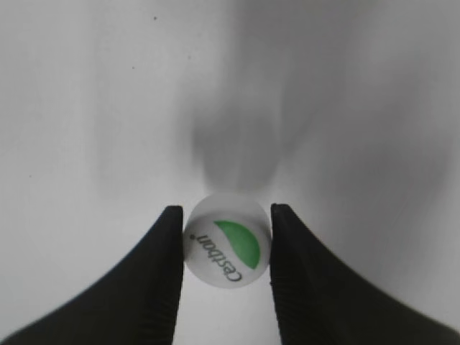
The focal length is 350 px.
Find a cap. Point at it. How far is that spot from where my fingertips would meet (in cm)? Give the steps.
Where the fingertips would meet: pixel (228, 233), depth ~ 12.1 cm
Cap: pixel (226, 248), depth ~ 11.1 cm
Ahead = object depth - fingertip depth = 11.1 - 12.1 = -1.0 cm
Right of the fingertips ~ 0.0 cm
Down from the fingertips ~ 0.2 cm
Distance = sqrt(ahead**2 + right**2 + down**2) = sqrt((-1.0)**2 + 0.0**2 + 0.2**2) = 1.0 cm
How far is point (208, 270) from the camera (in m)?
0.114
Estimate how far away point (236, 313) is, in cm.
17.3
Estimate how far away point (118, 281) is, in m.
0.076
